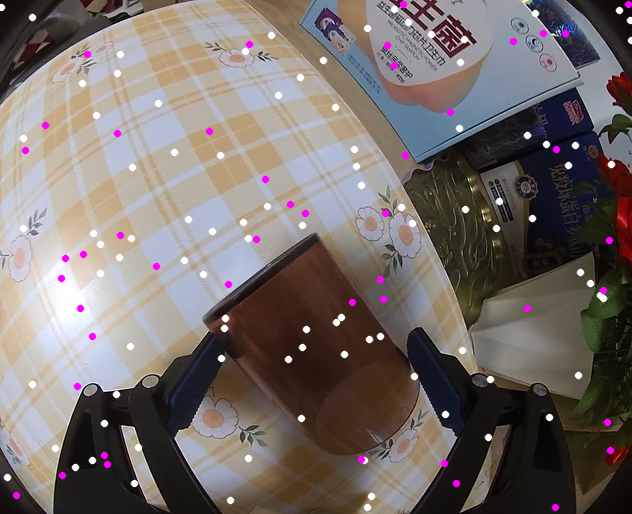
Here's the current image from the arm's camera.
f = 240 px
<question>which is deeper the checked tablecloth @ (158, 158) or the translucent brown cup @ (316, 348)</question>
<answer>Probably the checked tablecloth.</answer>
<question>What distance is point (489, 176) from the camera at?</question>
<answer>The camera is 33.0 cm from point (489, 176).</answer>
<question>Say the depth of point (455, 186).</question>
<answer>Roughly 29.4 cm from the viewpoint.</answer>
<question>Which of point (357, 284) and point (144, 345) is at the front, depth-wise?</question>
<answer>Closer: point (144, 345)</answer>
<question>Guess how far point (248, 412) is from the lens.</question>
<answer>Its depth is about 12.5 cm.</answer>
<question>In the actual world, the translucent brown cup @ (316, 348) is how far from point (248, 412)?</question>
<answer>Close to 8.1 cm.</answer>
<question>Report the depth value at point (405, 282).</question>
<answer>Point (405, 282) sits about 19.0 cm away.</answer>
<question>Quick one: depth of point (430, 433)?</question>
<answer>Looks like 19.3 cm.</answer>
